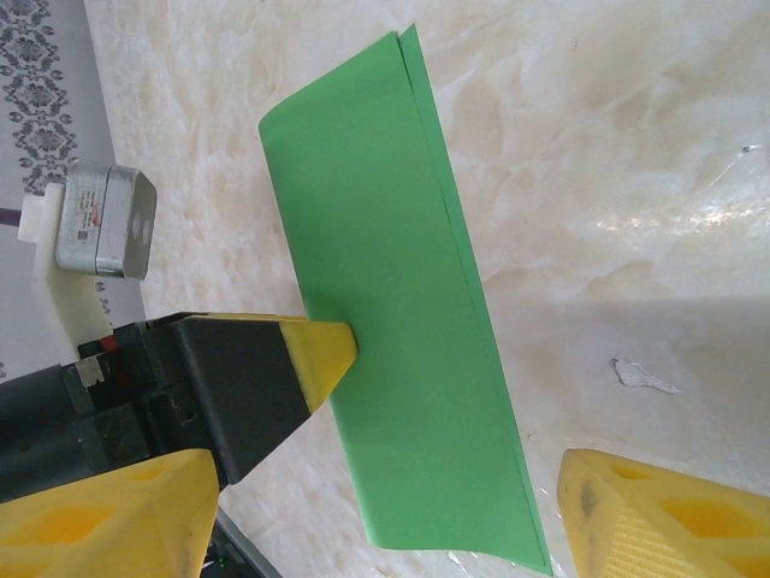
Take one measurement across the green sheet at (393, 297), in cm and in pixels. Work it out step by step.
True size: about 20.6 cm
Endpoints: (335, 70), (457, 548)
Size in pixels = sqrt((457 - 335)^2 + (548 - 70)^2) = 493 px
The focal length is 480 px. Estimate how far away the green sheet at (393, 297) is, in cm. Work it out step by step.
Distance = focal length * true size / size in pixels = 480 * 20.6 / 493 = 20.1 cm
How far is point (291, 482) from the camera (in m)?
0.331
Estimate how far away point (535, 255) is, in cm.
14.3
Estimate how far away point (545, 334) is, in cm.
14.5
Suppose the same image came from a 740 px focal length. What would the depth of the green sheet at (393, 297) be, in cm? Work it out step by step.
Distance = focal length * true size / size in pixels = 740 * 20.6 / 493 = 30.9 cm
